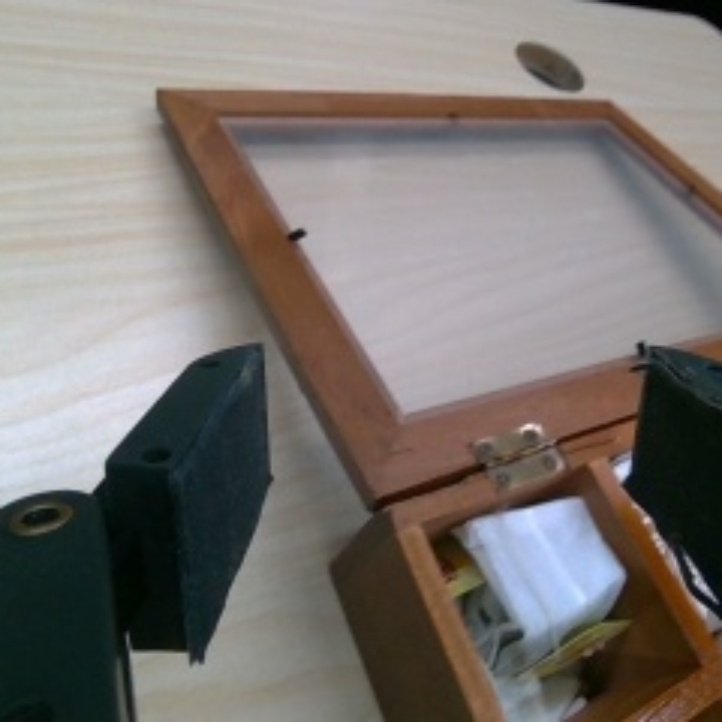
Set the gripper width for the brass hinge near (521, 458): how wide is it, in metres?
approx. 0.014 metres
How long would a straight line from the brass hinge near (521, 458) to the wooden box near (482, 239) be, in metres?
approx. 0.148 metres
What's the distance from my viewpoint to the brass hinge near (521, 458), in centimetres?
approx. 17.3 centimetres
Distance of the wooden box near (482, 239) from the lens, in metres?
approx. 0.297 metres
